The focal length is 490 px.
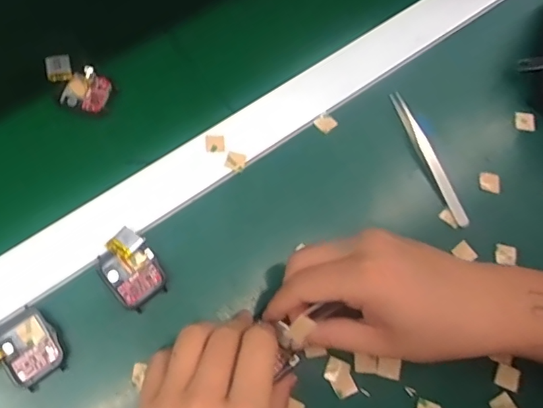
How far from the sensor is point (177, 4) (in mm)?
973

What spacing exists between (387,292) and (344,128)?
0.219 meters

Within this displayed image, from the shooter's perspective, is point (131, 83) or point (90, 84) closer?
point (90, 84)

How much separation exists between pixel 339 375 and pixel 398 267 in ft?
0.343

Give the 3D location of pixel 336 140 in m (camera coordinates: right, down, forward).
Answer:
(0.059, -0.062, 0.481)

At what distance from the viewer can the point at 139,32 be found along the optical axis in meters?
0.985

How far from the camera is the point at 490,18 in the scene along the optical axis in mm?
497

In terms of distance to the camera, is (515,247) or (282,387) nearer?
(282,387)

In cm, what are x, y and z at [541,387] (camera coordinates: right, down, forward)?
(18.2, 12.6, 37.7)

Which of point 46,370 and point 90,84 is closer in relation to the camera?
point 46,370

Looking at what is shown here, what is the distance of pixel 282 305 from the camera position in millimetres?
316

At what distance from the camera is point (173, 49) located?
1028 millimetres

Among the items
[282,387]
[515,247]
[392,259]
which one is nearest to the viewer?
[392,259]

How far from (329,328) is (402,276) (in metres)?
0.062

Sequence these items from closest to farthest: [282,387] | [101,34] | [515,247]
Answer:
1. [282,387]
2. [515,247]
3. [101,34]

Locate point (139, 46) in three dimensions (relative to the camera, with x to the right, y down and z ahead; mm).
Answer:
(-285, -340, 1001)

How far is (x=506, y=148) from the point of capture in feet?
1.446

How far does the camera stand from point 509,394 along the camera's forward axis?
37.3 centimetres

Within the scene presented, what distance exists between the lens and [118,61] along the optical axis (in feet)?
3.272

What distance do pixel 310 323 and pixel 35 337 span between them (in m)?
0.183

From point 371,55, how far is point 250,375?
14.80 inches

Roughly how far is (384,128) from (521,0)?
0.623 feet

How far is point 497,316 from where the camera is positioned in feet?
0.990
